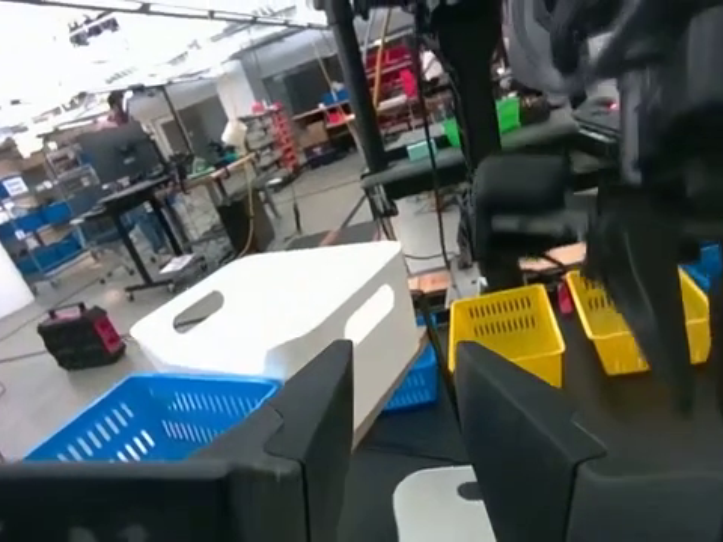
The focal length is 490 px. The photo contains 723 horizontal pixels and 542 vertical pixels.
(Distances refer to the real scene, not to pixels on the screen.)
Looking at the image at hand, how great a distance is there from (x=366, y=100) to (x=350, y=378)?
102.3 centimetres

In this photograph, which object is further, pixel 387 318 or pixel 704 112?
pixel 387 318

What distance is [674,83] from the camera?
182 millimetres

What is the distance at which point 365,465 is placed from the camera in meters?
0.480

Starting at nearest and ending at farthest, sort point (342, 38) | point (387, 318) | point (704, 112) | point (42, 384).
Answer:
point (704, 112) → point (387, 318) → point (342, 38) → point (42, 384)

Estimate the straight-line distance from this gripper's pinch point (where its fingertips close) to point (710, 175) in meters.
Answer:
0.157

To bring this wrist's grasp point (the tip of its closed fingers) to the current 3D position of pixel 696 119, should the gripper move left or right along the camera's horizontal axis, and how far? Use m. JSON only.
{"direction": "right", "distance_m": 0.112}

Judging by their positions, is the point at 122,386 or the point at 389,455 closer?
the point at 122,386

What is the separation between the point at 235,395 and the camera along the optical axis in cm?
30.0

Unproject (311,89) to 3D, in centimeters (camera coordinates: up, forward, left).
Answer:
(180.9, 487.9, 50.3)

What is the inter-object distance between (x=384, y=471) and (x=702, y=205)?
36.9 centimetres

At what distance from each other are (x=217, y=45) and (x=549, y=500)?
5.171 meters

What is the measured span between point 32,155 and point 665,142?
17.442 ft

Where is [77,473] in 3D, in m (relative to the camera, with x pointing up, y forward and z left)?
(-0.015, 0.035, 0.020)

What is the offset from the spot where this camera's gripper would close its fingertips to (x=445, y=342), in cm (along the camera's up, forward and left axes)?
(-7.3, 52.3, -9.8)

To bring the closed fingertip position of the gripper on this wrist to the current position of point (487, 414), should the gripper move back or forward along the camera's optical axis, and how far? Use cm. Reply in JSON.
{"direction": "back", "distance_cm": 2.5}

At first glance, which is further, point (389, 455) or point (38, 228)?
point (38, 228)

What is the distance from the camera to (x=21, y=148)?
14.244 feet

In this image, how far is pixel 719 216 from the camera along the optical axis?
0.187 metres

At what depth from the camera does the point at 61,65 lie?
4228 millimetres

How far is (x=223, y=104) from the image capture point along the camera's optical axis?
4.676m

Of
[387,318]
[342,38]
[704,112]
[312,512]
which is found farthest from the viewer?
[342,38]

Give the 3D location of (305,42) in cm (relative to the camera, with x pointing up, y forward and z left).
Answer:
(221.9, 475.2, 54.9)

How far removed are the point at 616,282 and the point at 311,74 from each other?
5068 mm

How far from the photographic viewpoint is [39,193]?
450.1 cm

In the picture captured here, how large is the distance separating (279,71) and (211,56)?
0.638 m

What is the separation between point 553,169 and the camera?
23.1cm
